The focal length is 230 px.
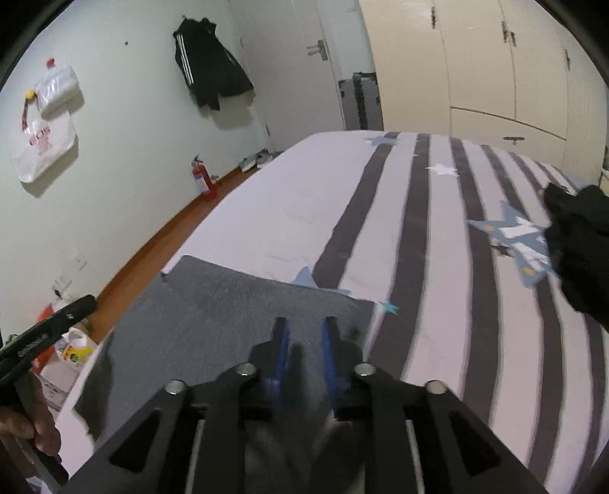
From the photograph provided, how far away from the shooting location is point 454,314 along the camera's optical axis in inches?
8.33

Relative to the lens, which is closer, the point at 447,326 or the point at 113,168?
the point at 447,326

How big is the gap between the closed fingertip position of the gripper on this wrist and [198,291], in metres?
0.130

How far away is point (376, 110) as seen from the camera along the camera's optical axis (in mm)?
1164

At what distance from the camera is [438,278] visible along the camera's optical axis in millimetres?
249

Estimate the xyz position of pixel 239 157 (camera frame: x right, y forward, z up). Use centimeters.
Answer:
(-59.5, 193.9, 96.9)

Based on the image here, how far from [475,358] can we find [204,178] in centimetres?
184.6

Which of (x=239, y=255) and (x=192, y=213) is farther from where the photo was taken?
(x=192, y=213)

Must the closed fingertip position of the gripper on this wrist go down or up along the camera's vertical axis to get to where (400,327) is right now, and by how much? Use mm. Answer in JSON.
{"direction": "down", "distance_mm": 29}

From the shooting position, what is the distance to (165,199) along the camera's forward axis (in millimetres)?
1430

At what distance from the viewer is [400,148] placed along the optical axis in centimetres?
54.5

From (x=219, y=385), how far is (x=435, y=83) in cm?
140.8

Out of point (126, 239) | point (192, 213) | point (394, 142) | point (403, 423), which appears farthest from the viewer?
point (192, 213)

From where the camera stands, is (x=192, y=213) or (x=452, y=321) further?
(x=192, y=213)

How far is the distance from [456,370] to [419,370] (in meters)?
0.039

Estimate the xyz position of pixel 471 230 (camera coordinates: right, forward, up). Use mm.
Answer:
(251, 288, 49)

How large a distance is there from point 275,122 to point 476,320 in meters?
2.295

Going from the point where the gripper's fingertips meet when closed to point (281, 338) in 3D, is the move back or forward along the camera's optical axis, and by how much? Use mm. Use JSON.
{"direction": "back", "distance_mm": 29}

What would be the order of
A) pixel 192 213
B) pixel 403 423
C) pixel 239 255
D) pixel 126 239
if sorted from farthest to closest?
pixel 192 213, pixel 126 239, pixel 239 255, pixel 403 423

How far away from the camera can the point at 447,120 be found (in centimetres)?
92.0

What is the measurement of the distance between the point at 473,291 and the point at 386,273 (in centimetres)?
11.2

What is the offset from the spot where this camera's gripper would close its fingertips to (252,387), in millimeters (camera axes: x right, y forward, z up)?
(-19, -59, -6)

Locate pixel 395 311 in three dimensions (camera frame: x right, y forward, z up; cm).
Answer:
(9.6, 23.5, -5.2)

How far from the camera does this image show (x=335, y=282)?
280 millimetres

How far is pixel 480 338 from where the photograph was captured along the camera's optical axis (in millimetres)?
183

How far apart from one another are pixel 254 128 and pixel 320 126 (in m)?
0.666

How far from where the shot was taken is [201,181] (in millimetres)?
1597
